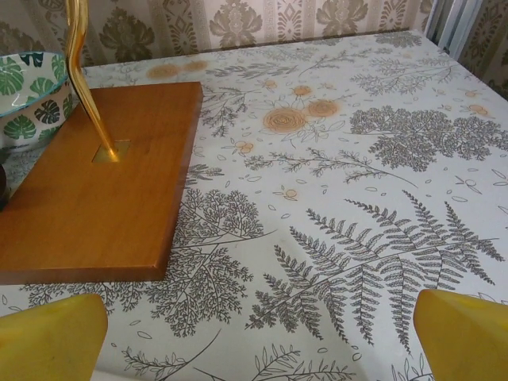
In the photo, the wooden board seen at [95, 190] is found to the left of the gripper.
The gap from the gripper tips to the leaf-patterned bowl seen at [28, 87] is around 34.5 cm.
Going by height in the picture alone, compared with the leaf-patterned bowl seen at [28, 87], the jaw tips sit lower.
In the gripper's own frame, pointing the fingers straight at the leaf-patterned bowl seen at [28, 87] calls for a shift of 22.9 cm to the left and 3.5 cm up.
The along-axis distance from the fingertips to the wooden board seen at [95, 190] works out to 13.1 cm.
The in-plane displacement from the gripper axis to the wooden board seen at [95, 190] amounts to 11.5 cm to the left and 2.2 cm down.
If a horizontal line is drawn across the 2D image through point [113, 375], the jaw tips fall above it.
